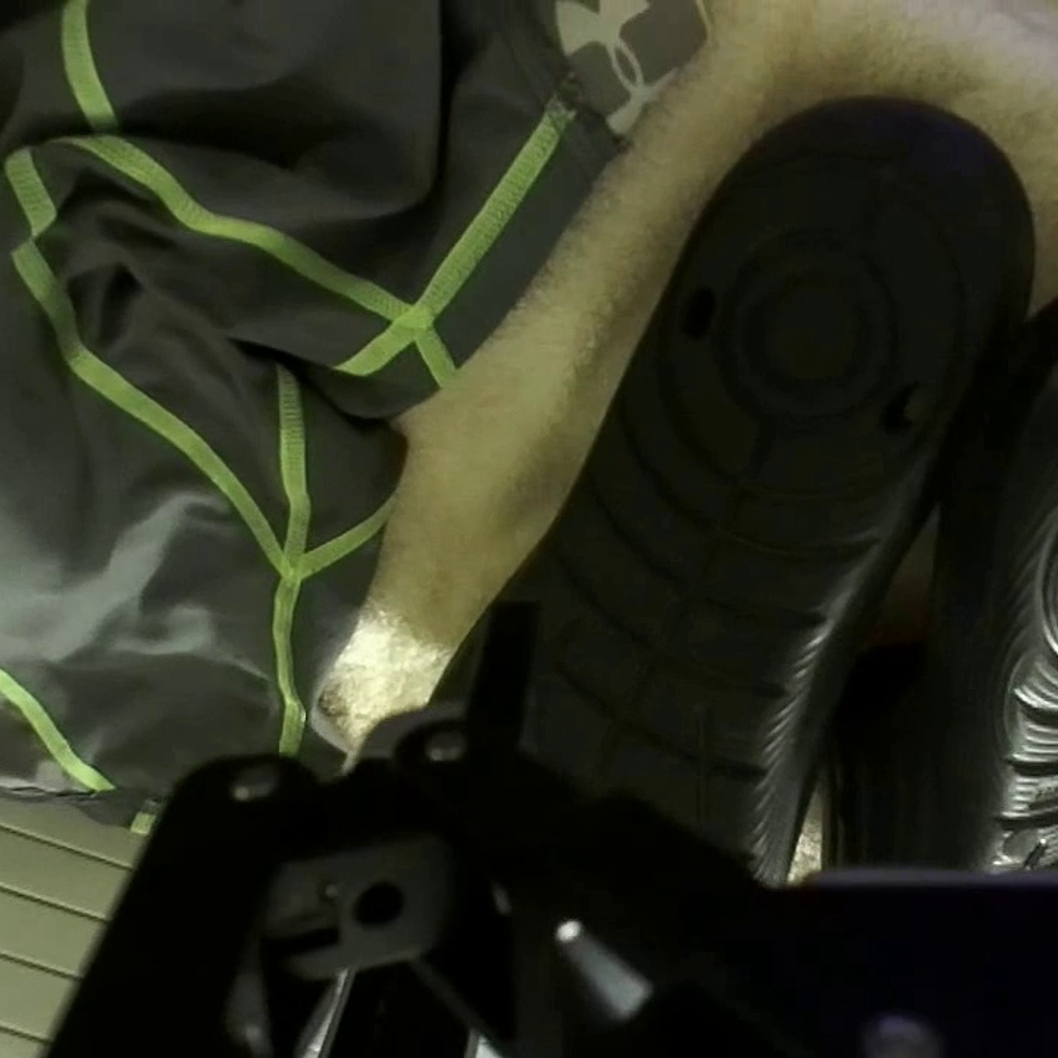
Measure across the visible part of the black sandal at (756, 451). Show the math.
True size: about 7.8 cm
Endpoints: (619, 391), (920, 524)
Size in the image = sqrt((920 - 619)^2 + (524 - 391)^2) = 329 px
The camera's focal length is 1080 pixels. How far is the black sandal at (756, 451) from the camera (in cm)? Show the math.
Distance = focal length * true size / size in the image = 1080 * 7.8 / 329 = 25.6 cm
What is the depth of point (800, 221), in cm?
23.1
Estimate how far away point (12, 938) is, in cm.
115.0
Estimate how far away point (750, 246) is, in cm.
23.7
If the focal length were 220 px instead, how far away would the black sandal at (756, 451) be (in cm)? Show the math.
Distance = focal length * true size / size in the image = 220 * 7.8 / 329 = 5.2 cm
